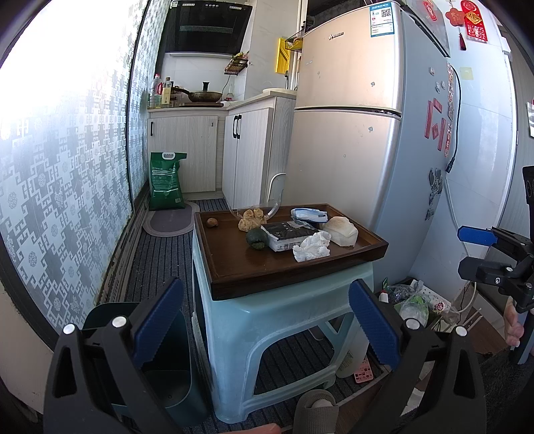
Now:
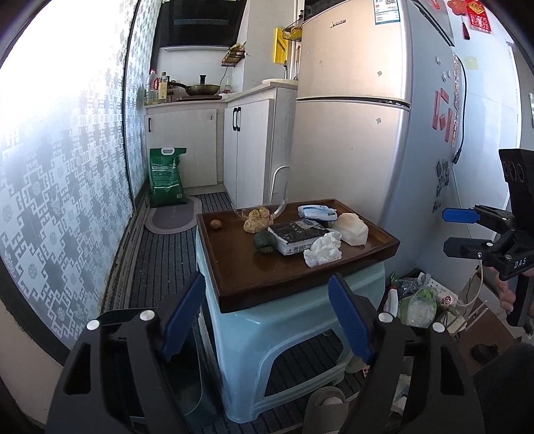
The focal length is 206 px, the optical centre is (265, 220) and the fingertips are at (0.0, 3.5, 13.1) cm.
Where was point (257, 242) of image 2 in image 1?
[250, 238]
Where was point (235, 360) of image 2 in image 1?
[225, 350]
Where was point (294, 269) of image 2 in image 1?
[283, 264]
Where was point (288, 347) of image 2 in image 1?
[276, 339]
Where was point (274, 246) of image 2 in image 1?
[265, 242]
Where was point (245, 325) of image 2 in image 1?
[235, 313]
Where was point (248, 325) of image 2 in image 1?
[238, 313]
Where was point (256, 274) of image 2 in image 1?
[247, 266]
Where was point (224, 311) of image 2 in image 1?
[215, 298]
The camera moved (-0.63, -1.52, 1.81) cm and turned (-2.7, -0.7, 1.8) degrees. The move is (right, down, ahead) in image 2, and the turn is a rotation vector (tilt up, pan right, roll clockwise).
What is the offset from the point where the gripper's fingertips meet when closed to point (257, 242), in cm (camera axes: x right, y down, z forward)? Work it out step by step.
Same point in image 1: (250, 238)
Lens distortion: small
Corrected for the turn = (250, 238) rotated by (2.7, 0.7, -1.8) degrees = (253, 229)
Shift in y = 229 - 242 = -13 px
Pixels from centre = 229 - 220 = 9 px
Depth = (focal length * move down - pixels from centre * move ahead) / shift = (206 * (-1.52) - 9 * 1.81) / (-13) = (-313.12 - 16.29) / (-13) = -329.41 / (-13) = 25.3 cm
Right of the camera = (x - centre x) * depth / focal length = (257 - 265) * 25.3 / 206 = -1.0 cm
Down from the camera = (y - centre y) * depth / focal length = (242 - 220) * 25.3 / 206 = 2.7 cm
Offset = (right, down, depth) - fingertips = (-1.0, 2.7, 25.3) - (0.0, 3.5, 13.1) = (-1.0, -0.8, 12.2) cm
Between the fingers? no
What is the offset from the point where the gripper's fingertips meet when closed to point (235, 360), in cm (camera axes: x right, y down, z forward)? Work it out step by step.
Same point in image 1: (225, 350)
Lens distortion: too large to triangulate
Depth by eye: about 20.0 cm
Right of the camera: about -3.5 cm
Down from the camera: about 16.4 cm
Offset = (right, down, depth) - fingertips = (-3.5, 16.4, 20.0) - (0.0, 3.5, 13.1) = (-3.5, 12.9, 6.9) cm
Between the fingers? no
